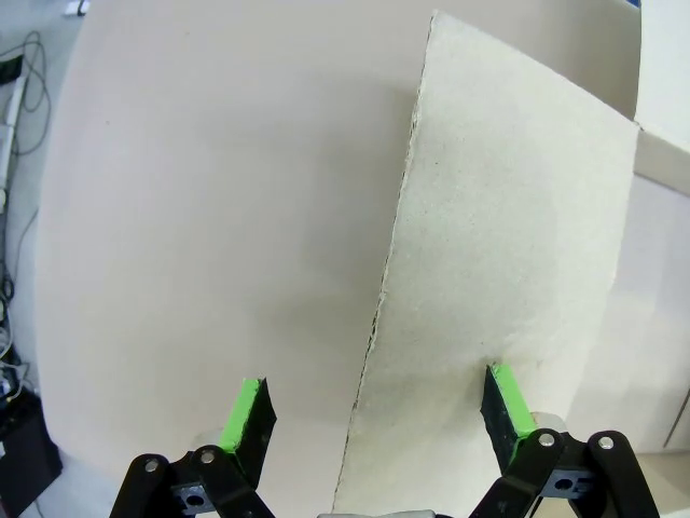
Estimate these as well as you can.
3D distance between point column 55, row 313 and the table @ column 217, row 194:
22 cm
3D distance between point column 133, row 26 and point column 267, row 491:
44 cm
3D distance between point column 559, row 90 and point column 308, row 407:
28 cm
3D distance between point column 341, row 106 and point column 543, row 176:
17 cm
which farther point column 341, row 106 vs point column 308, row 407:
point column 308, row 407
